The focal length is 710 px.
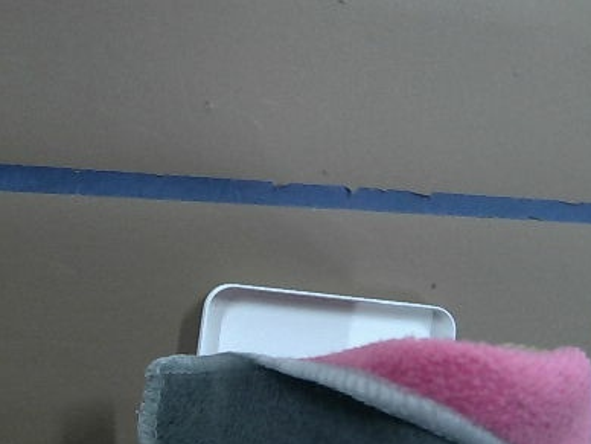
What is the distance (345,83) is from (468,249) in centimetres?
9.0

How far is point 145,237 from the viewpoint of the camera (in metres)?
0.274

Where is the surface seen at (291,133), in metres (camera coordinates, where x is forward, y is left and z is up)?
(0.290, 0.001, 0.036)

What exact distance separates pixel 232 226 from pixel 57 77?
8.6 centimetres

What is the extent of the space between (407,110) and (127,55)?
0.117m

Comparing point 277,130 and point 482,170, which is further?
point 482,170

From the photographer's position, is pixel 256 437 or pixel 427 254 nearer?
pixel 256 437

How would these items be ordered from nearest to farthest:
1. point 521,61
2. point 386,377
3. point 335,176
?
point 386,377 → point 335,176 → point 521,61

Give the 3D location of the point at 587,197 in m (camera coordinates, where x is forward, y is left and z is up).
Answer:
(0.327, -0.136, 0.011)

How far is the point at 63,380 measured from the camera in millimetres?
266

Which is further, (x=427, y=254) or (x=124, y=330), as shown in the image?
(x=427, y=254)

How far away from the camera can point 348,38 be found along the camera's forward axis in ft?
0.972

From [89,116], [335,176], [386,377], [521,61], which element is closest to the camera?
[386,377]

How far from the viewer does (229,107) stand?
0.283 meters

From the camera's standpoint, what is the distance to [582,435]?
0.547 ft

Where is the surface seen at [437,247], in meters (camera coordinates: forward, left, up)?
(0.306, -0.062, -0.011)

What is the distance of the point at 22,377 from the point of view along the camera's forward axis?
0.262m

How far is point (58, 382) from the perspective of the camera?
0.265m

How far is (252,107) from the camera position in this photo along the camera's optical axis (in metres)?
0.285

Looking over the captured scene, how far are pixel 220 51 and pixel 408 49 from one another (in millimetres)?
82

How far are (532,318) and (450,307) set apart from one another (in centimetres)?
4.2

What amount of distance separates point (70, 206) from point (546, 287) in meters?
0.208

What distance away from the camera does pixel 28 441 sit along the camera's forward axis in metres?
0.263
